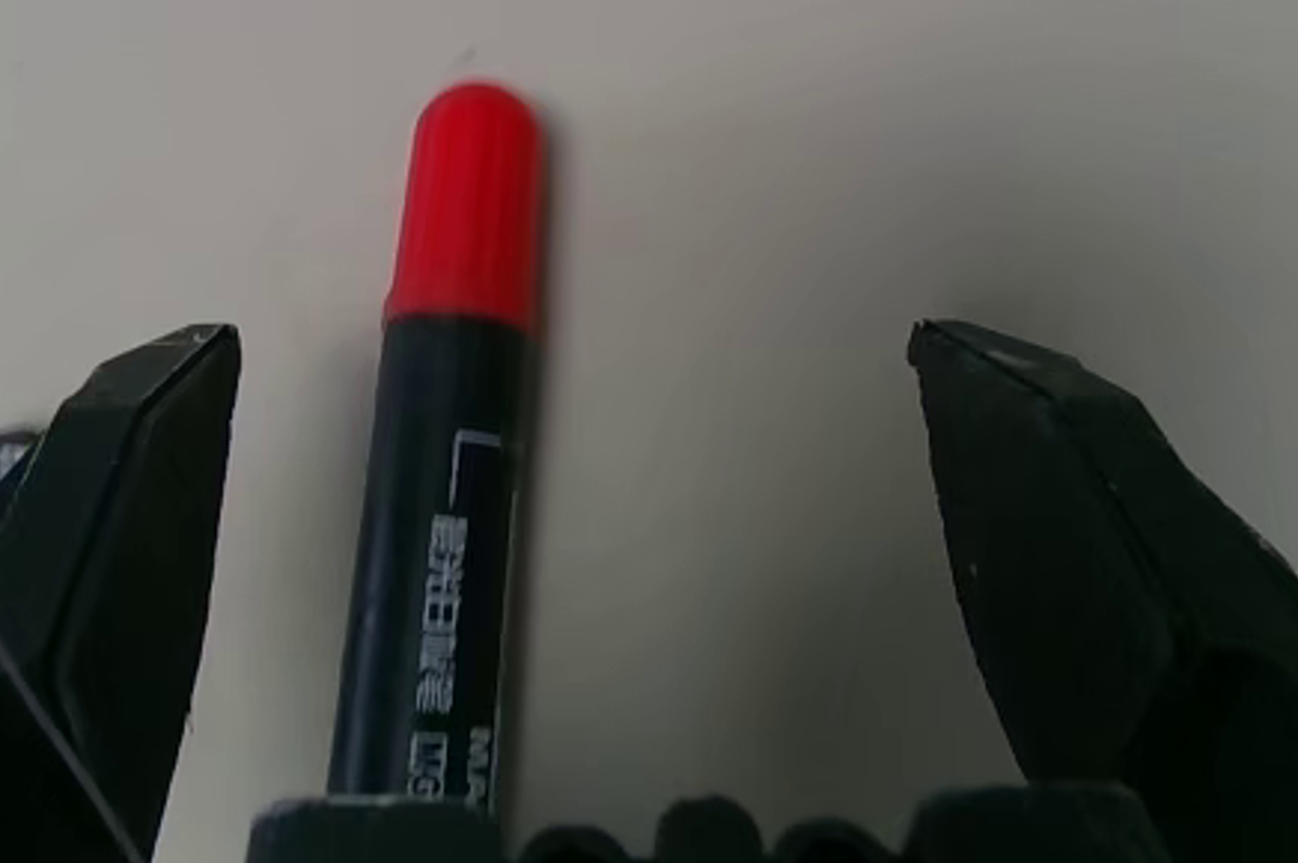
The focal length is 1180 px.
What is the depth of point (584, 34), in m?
0.17
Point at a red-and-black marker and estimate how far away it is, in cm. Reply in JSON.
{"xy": [462, 239], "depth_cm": 15.3}
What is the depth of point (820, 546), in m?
0.14
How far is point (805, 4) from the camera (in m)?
0.16
